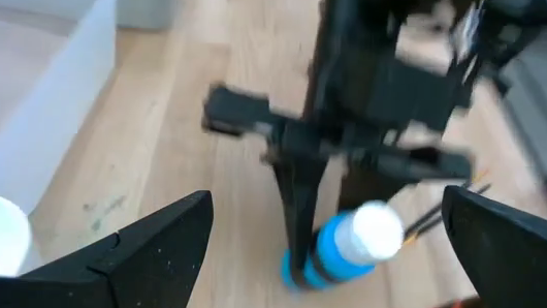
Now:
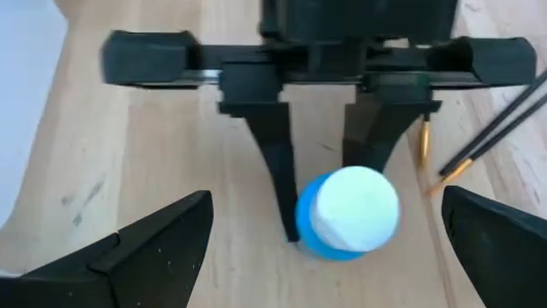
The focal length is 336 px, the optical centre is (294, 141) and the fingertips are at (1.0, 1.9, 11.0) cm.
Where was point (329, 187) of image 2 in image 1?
[359, 214]
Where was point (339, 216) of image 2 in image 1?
[365, 235]
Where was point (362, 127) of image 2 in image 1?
[359, 189]
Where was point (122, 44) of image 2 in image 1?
[224, 96]
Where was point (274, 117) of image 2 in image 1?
[314, 166]
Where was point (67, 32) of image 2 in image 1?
[114, 68]
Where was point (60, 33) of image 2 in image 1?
[109, 67]
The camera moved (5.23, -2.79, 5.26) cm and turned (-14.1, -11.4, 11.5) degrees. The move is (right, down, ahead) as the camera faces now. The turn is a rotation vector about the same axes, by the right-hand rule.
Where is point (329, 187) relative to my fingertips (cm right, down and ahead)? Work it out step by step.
Same point in image 1: (359, 214)
Lens distortion: small
Without the rotation = (359, 214) rotated by (14.1, 11.4, -11.5) degrees = (436, 110)
Disparity in x = 436 - 329 = 107 px
Pixels from centre = 436 - 294 = 142 px
Depth = (focal length * move right - pixels from centre * move ahead) / disparity = (336 * 5.23 - 142 * 5.26) / 107 = (1757.28 - 746.92) / 107 = 1010.36 / 107 = 9.4 cm
Right of the camera = (x - centre x) * depth / focal length = (329 - 294) * 9.4 / 336 = 1.0 cm
Down from the camera = (y - centre y) * depth / focal length = (187 - 141) * 9.4 / 336 = 1.3 cm
From the fingertips = (right, down, depth) - fingertips = (1.0, 1.3, 9.4) - (1.0, 1.9, 11.0) = (0.0, -0.6, -1.6) cm
Between the fingers? maybe
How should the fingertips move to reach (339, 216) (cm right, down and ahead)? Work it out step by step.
Same point in image 1: (365, 235)
Lens distortion: small
Without the rotation = (365, 235) rotated by (14.1, 11.4, -11.5) degrees = (445, 130)
Disparity in x = 445 - 339 = 106 px
Pixels from centre = 445 - 294 = 151 px
Depth = (focal length * move right - pixels from centre * move ahead) / disparity = (336 * 5.23 - 151 * 5.26) / 106 = (1757.28 - 794.26) / 106 = 963.02 / 106 = 9.1 cm
Right of the camera = (x - centre x) * depth / focal length = (339 - 294) * 9.1 / 336 = 1.2 cm
Down from the camera = (y - centre y) * depth / focal length = (216 - 141) * 9.1 / 336 = 2.0 cm
From the fingertips = (right, down, depth) - fingertips = (1.2, 2.0, 9.1) - (1.0, 1.9, 11.0) = (0.2, 0.1, -1.9) cm
Between the fingers? yes
